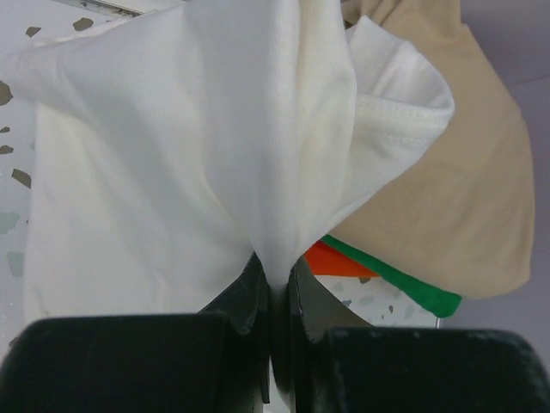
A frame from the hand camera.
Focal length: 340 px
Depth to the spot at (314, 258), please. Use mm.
321mm
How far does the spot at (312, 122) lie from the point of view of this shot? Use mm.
130mm
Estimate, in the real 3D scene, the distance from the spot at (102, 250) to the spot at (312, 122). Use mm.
180mm
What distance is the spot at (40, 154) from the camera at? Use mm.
217mm
